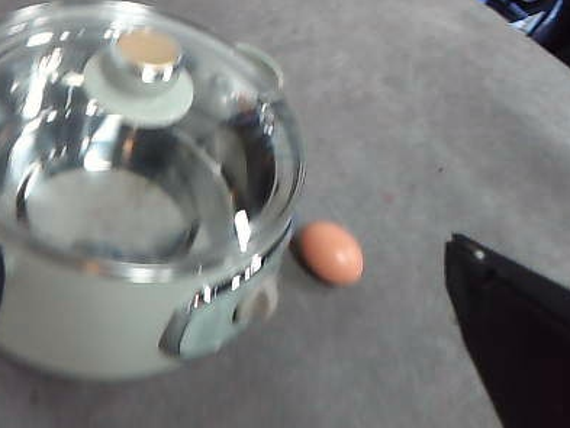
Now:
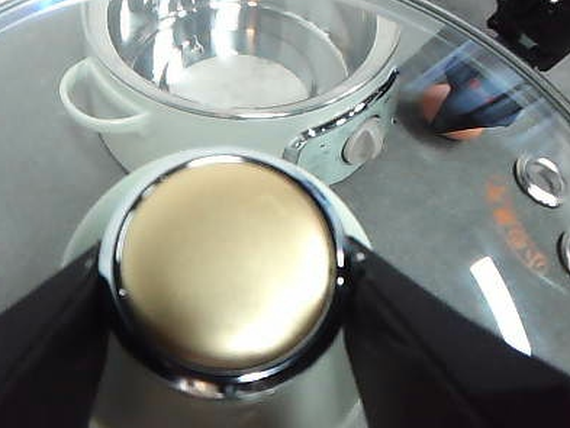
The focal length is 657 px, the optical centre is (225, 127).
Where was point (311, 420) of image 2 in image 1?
moved
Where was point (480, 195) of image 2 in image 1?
[356, 349]
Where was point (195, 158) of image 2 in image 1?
moved
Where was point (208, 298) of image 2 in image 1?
out of view
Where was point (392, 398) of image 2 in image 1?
on the gripper
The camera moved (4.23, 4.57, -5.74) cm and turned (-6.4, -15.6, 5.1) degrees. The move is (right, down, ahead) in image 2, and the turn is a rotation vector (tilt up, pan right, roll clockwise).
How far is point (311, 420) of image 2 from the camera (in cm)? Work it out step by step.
Match in image 1: it moved, so can't triangulate
Depth ~ 11.3 cm
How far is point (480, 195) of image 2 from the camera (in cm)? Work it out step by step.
Match in image 1: (356, 349)
Lens distortion: small
Without the rotation = (356, 349) rotated by (6.4, 15.6, -5.1) degrees = (568, 266)
Disparity in x = 568 - 480 = 88 px
Pixels from centre = 568 - 225 = 343 px
Depth = (focal length * move right - pixels from centre * move ahead) / disparity = (657 * 4.23 - 343 * (-5.74)) / 88 = (2779.11 - (-1968.82)) / 88 = 4747.93 / 88 = 54.0 cm
